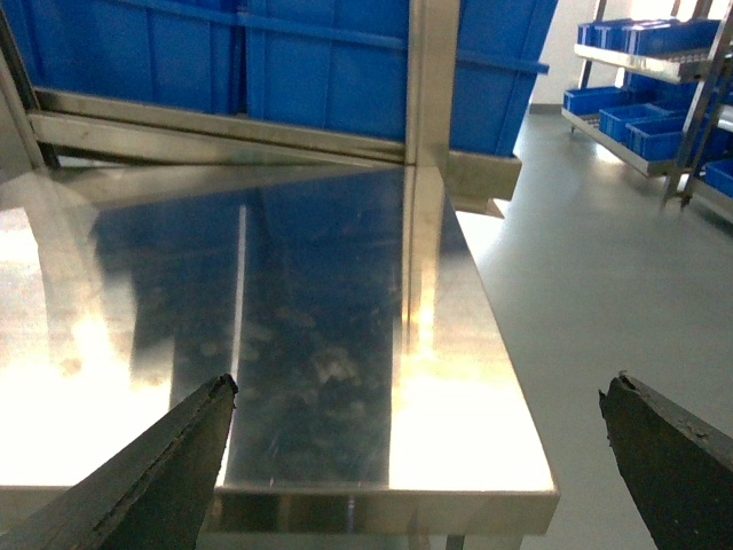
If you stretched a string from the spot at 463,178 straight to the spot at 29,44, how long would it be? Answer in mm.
747 mm
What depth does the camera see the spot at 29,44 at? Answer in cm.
75.1 cm
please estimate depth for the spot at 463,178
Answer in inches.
30.4 in
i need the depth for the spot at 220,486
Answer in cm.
23.1 cm
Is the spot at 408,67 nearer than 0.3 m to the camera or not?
nope
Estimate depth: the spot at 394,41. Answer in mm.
683 mm
